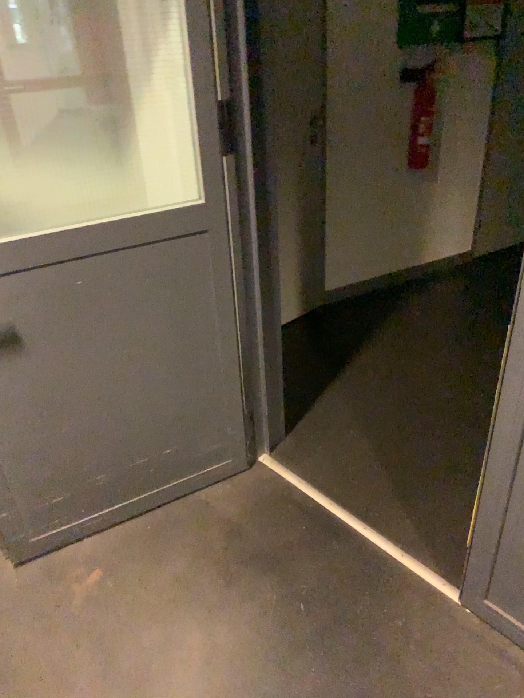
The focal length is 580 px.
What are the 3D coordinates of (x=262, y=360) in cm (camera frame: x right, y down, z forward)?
(0, 7, 209)

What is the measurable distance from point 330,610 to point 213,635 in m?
0.34

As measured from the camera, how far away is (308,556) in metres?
1.83

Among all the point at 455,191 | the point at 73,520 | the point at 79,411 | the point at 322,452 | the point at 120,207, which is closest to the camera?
the point at 120,207

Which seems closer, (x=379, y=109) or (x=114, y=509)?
(x=114, y=509)

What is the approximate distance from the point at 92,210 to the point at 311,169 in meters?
1.65

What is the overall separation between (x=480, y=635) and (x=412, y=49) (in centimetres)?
261

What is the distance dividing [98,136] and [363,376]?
167 cm

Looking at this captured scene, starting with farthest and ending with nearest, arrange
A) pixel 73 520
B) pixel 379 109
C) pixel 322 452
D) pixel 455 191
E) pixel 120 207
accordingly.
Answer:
pixel 455 191 → pixel 379 109 → pixel 322 452 → pixel 73 520 → pixel 120 207

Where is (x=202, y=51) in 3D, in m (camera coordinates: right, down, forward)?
(-0.15, -0.74, 1.49)

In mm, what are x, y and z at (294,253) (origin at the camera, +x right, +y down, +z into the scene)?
(180, -467, 3084)

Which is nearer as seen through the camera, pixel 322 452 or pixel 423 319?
pixel 322 452

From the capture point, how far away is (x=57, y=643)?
1635 mm

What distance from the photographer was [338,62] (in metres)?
2.74

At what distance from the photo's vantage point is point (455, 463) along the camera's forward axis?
6.99ft

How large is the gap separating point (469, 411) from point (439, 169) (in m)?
1.61

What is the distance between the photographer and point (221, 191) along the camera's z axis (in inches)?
66.9

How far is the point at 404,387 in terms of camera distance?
2.59 m

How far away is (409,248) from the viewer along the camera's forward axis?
3525 millimetres

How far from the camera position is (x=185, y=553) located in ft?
6.11

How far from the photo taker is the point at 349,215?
3176 mm

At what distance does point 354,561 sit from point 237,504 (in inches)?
17.9

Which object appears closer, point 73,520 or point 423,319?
point 73,520
